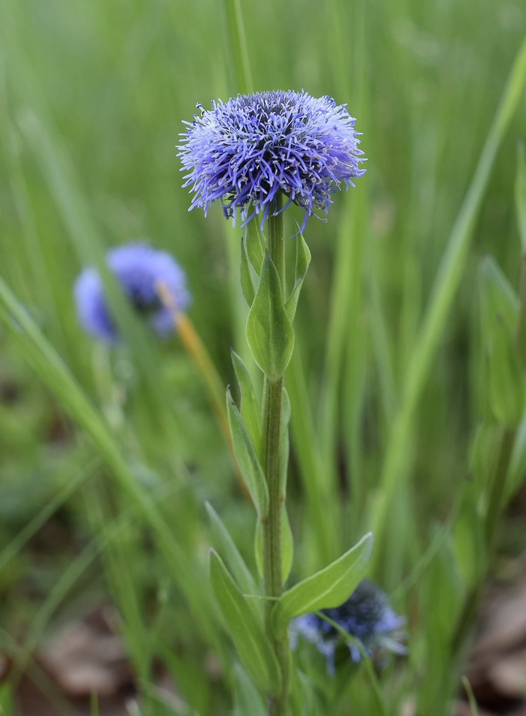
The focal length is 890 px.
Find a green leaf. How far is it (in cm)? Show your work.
Pixel: (244, 628)
Edge pixels: (209, 552), (275, 692)
Size in the image = √((275 - 209)² + (692 - 552)²) = 155 px
Real size ≈ 1.8 cm
Depth = focal length · real size / size in the image = 890 · 1.8 / 155 = 10.3 cm
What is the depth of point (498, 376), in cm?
12.1
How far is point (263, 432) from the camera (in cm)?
9.9
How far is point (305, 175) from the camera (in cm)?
9.4
